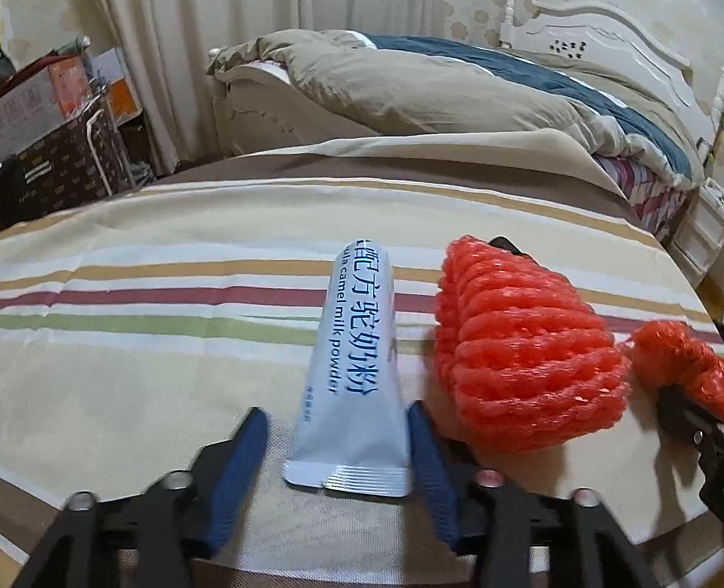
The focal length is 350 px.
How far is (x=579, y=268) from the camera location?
7.54 inches

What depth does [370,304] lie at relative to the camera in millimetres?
124

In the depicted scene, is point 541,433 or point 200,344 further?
point 200,344

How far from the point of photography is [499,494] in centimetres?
6.7

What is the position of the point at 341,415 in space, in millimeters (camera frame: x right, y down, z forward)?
(-6, 39, 108)

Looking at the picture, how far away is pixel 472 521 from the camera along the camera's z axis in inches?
2.45

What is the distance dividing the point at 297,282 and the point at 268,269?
19 mm

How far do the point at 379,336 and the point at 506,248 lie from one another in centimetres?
9.6

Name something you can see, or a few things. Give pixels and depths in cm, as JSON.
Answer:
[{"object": "white milk powder sachet", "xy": [357, 367], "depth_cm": 11.4}]

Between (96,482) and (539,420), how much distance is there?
15.7cm

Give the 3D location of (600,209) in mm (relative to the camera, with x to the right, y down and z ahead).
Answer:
(216, -81, 249)

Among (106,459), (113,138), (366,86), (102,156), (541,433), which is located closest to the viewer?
(541,433)

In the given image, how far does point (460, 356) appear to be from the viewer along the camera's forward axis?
87mm

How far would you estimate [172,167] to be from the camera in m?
1.502

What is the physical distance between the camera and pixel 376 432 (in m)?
0.104

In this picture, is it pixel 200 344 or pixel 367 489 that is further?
pixel 200 344

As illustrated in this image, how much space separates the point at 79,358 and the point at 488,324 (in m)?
0.182

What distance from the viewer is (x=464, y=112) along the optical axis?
335 millimetres
